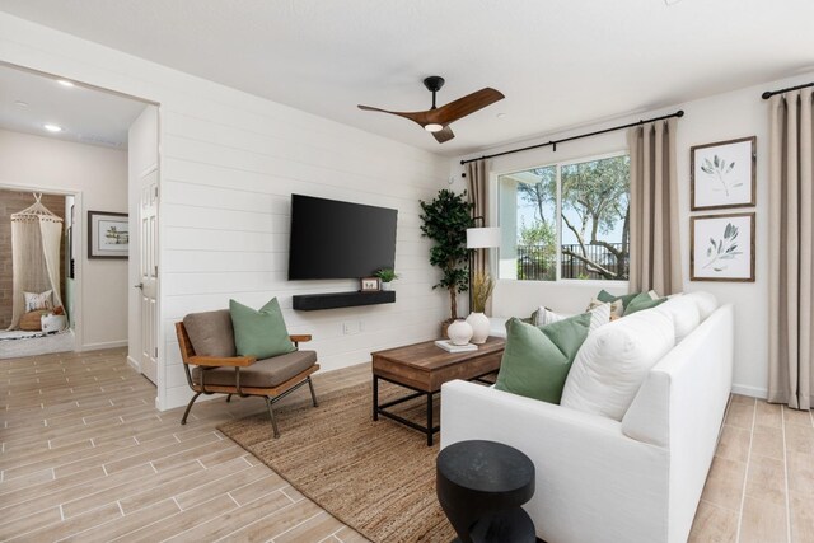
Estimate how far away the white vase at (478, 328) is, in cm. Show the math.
Opposite edges: (478, 312), (478, 344)
Physical size ≈ 26.0 cm
Size in the image = 344 - 312 = 32 px
Focal length ≈ 410 px
Depth = focal length * physical size / size in the image = 410 * 26.0 / 32 = 333.1 cm
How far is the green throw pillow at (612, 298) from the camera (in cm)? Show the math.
Opposite edges: (596, 297), (638, 293)
Physical size ≈ 40.4 cm
Size in the image = sqrt((638 - 596)^2 + (297 - 293)^2) = 42 px
Depth = focal length * physical size / size in the image = 410 * 40.4 / 42 = 394.4 cm
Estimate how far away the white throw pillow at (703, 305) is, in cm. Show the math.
Opposite edges: (687, 292), (704, 320)
Physical size ≈ 25.2 cm
Size in the image = sqrt((704 - 687)^2 + (320 - 292)^2) = 33 px
Depth = focal length * physical size / size in the image = 410 * 25.2 / 33 = 313.1 cm
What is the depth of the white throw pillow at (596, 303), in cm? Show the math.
Opposite edges: (586, 308), (623, 310)
Physical size ≈ 31.6 cm
Size in the image = sqrt((623 - 586)^2 + (310 - 308)^2) = 37 px
Depth = focal length * physical size / size in the image = 410 * 31.6 / 37 = 350.2 cm
